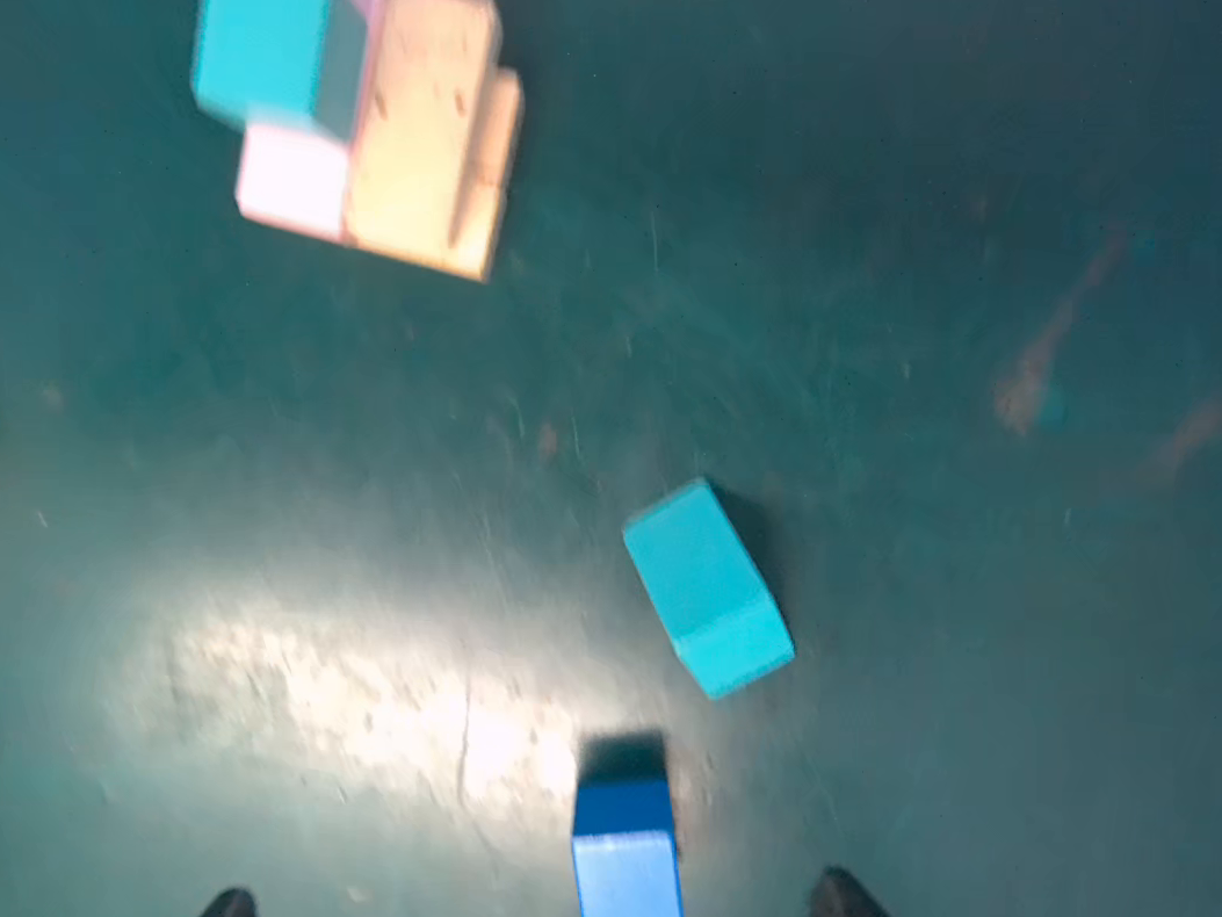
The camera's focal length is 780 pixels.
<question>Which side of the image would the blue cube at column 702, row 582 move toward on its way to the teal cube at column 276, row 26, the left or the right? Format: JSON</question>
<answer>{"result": "left"}</answer>
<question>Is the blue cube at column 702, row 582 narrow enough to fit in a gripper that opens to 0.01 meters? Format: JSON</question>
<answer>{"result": false}</answer>
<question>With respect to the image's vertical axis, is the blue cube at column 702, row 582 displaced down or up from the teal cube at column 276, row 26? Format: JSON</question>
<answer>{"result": "down"}</answer>
